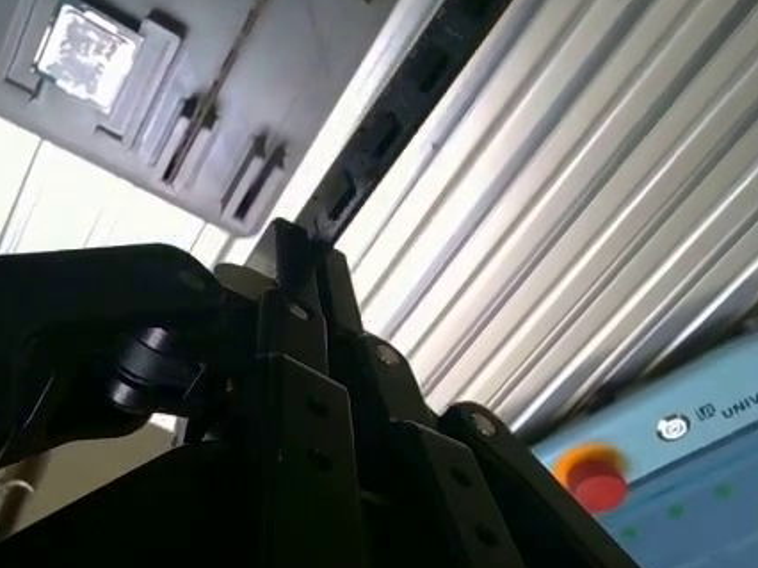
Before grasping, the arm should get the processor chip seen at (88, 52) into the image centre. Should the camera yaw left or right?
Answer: Left.
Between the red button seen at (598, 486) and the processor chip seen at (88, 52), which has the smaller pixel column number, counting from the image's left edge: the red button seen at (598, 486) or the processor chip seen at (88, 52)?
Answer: The processor chip.
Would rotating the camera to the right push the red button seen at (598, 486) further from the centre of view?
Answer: No.
